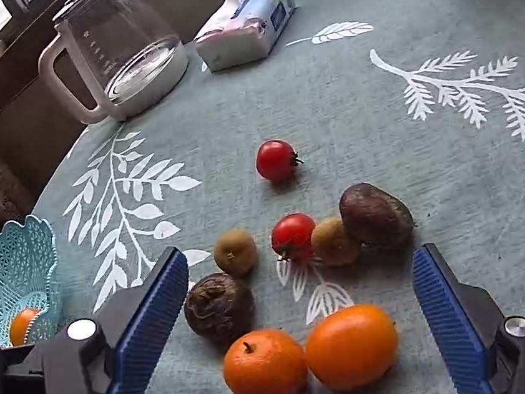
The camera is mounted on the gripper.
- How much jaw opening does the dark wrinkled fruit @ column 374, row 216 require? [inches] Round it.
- 1in
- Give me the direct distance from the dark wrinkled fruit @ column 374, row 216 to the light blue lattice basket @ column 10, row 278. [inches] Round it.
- 15in
